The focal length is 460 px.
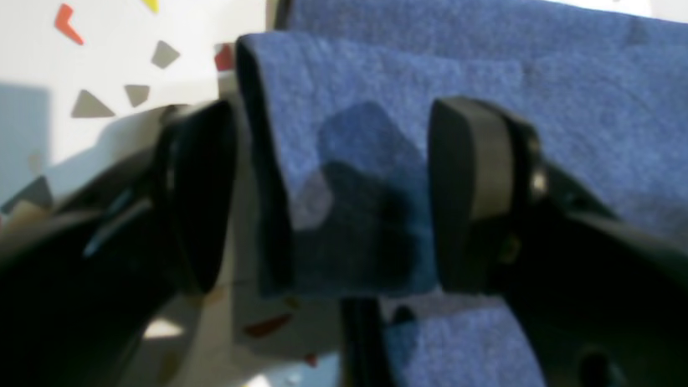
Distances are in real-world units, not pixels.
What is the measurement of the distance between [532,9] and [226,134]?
0.12 m

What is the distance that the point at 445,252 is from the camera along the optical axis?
0.10 metres

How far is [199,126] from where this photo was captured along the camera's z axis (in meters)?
0.09

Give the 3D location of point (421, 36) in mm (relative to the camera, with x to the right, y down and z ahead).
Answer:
(24, -50, 141)

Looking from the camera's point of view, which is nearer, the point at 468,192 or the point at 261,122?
the point at 468,192

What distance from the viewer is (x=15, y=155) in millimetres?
115

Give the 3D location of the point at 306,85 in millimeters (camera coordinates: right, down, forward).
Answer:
(-10, -28, 117)

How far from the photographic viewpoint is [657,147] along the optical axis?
6.40 inches

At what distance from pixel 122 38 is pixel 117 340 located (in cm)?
8.6

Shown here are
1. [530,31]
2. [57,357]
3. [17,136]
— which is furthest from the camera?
[530,31]

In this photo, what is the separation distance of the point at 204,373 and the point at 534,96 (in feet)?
0.43

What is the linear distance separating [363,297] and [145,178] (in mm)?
69

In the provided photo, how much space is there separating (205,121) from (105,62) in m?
0.05

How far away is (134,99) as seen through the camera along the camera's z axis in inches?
4.93

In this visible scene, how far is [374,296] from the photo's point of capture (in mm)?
120

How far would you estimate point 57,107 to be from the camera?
0.390ft

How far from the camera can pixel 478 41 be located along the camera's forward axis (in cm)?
14.8

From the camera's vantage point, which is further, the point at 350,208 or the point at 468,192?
the point at 350,208

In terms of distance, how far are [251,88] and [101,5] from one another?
0.168 feet

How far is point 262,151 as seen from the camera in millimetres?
117

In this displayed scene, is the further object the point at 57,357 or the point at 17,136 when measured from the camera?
the point at 17,136

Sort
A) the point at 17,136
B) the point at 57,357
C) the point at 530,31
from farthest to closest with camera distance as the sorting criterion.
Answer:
the point at 530,31, the point at 17,136, the point at 57,357

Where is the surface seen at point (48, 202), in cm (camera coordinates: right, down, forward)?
(-7.5, 0.2, 11.6)
